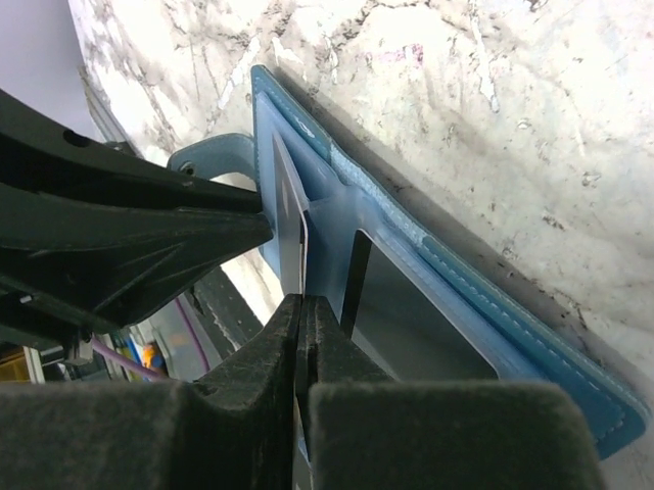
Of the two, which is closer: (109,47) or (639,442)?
(639,442)

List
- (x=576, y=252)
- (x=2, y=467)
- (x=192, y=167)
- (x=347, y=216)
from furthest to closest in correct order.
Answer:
(x=192, y=167), (x=347, y=216), (x=576, y=252), (x=2, y=467)

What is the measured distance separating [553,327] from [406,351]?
0.043 m

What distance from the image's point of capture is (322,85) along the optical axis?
0.480ft

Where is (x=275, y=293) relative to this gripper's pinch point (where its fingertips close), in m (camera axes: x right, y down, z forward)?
(-0.022, 0.008, 0.099)

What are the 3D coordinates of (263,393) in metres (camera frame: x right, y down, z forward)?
(-0.010, 0.023, 0.068)

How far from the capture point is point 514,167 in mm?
97

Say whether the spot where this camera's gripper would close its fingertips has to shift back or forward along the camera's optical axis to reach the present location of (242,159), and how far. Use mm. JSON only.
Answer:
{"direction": "forward", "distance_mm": 63}

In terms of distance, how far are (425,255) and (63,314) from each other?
0.454ft

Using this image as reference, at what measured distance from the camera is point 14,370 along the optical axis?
2.226 m

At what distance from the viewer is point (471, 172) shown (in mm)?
107

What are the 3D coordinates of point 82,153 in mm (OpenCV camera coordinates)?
(-88, -33, 159)

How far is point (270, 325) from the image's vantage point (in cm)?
11.4

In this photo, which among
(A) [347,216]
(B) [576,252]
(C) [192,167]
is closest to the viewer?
(B) [576,252]

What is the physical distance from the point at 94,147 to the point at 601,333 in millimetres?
171

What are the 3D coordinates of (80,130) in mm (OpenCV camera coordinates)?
(-360, -168, 641)

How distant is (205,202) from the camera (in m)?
0.183

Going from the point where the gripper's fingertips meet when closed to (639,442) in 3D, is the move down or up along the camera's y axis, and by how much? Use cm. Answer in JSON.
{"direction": "down", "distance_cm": 2.3}

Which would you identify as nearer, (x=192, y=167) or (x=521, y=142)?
(x=521, y=142)

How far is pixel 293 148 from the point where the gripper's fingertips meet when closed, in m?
0.052

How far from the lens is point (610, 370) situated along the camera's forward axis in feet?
0.304

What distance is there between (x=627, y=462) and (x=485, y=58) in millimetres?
94

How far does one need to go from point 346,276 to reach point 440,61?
69 millimetres

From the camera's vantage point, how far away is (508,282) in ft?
0.355

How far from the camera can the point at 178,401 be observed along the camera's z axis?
0.034 metres

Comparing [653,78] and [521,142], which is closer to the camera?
[653,78]
